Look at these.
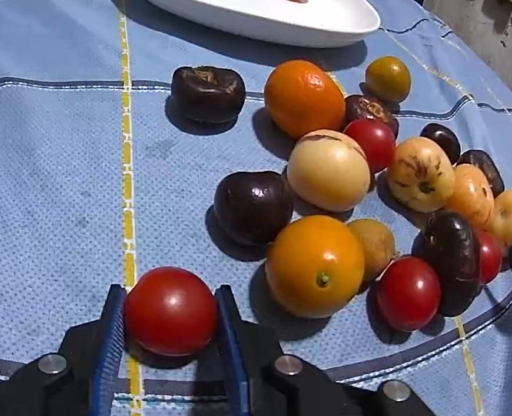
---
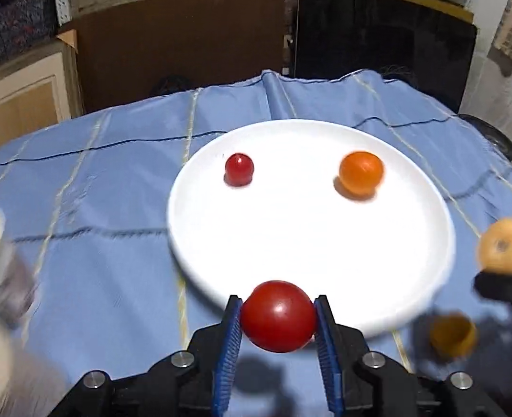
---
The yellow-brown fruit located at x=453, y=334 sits 16.1cm from the camera.
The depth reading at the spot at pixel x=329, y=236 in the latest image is 25.6cm.
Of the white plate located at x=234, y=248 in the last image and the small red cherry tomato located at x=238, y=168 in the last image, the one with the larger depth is the small red cherry tomato.
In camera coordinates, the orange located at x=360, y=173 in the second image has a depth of 26.6cm.
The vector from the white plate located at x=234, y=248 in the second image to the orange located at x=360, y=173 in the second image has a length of 13.7cm.
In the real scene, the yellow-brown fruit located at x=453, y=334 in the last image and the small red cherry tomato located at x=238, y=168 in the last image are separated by 23.6cm, point to point.
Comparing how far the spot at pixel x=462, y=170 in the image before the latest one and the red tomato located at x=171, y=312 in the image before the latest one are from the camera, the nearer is the red tomato located at x=171, y=312 in the image before the latest one.
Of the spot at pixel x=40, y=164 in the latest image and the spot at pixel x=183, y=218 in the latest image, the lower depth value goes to the spot at pixel x=183, y=218 in the latest image.
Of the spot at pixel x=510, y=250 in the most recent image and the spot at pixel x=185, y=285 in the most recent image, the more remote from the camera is the spot at pixel x=185, y=285 in the most recent image.
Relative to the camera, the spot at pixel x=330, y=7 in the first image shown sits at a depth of 35.9cm.
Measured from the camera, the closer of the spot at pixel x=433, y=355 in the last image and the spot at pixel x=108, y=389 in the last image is the spot at pixel x=108, y=389 in the last image.
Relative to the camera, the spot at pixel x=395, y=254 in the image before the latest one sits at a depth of 15.1cm.
